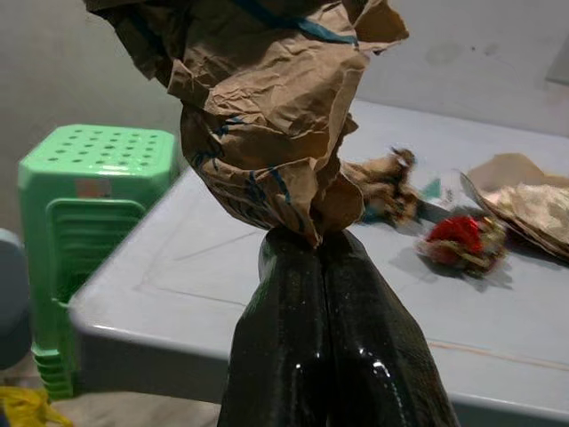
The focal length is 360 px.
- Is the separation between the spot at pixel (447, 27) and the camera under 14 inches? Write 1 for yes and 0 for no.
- 0
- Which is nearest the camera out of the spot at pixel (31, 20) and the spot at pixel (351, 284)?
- The spot at pixel (351, 284) is nearer the lens.
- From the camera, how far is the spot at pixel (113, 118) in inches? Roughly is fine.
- The spot at pixel (113, 118) sits about 36 inches away.
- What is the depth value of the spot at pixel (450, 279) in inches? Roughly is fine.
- About 11 inches.
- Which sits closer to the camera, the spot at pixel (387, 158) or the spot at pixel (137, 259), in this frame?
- That would be the spot at pixel (137, 259).
